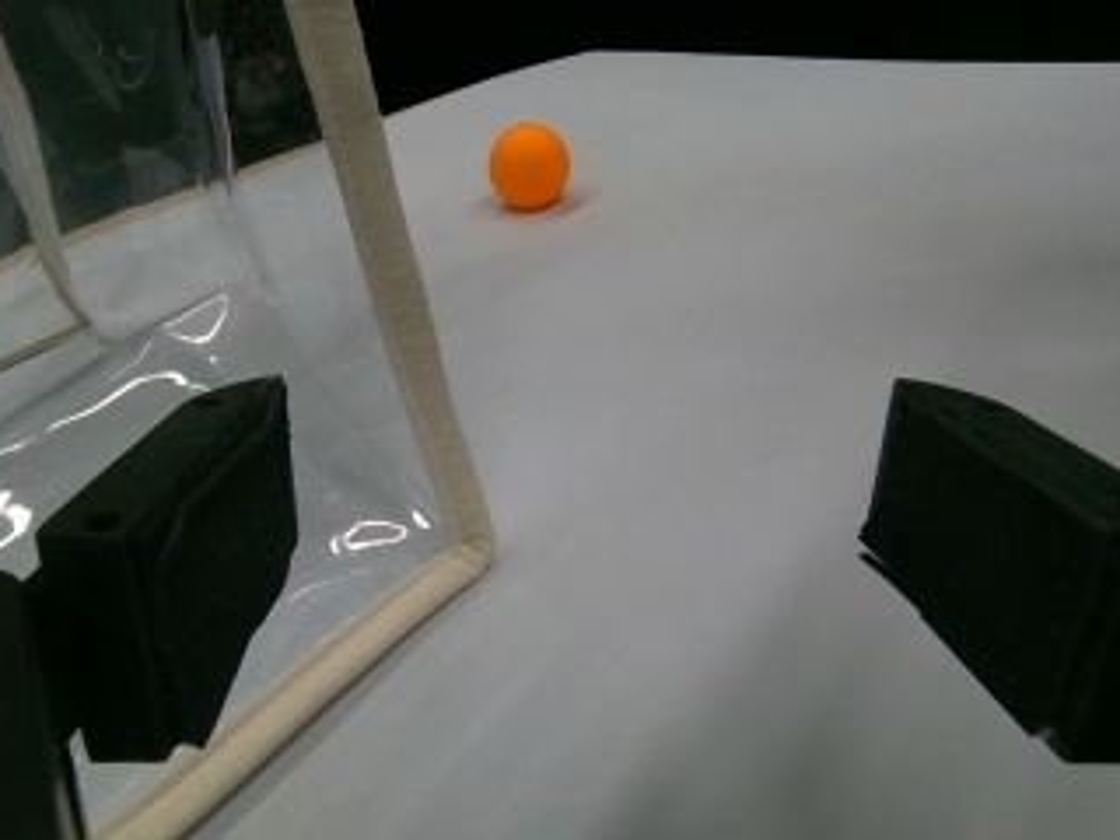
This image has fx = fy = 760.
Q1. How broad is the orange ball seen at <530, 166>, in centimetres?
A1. The width of the orange ball seen at <530, 166> is 3.8 centimetres.

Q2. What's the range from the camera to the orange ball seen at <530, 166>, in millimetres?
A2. In this image, the depth of the orange ball seen at <530, 166> is roughly 354 millimetres.

